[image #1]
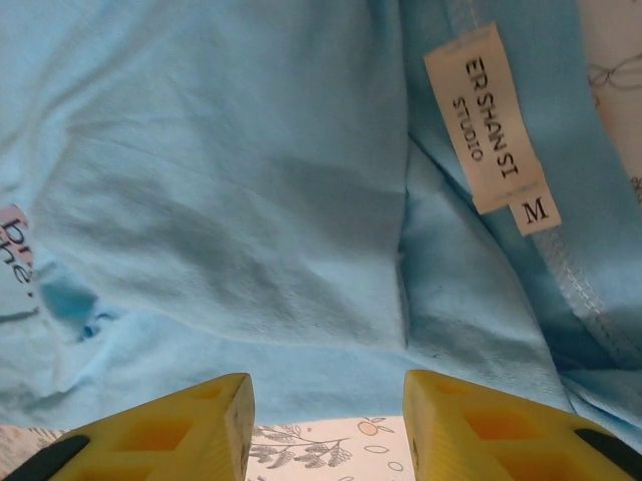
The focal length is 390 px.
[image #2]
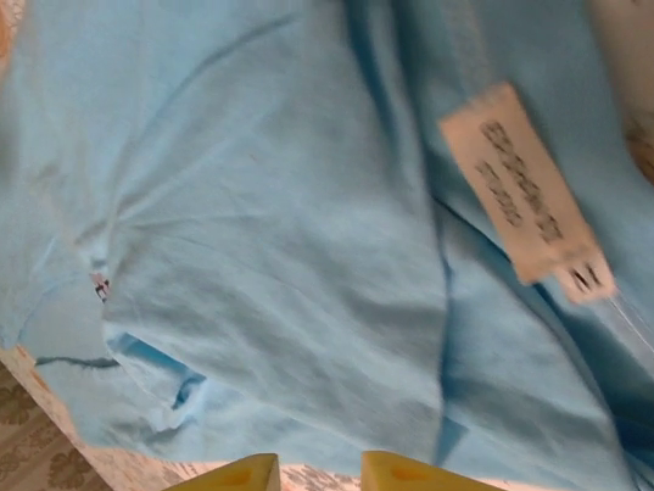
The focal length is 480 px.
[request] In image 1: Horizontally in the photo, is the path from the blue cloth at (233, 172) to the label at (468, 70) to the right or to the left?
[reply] Right
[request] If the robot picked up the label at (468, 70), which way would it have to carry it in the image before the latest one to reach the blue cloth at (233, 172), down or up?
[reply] Down
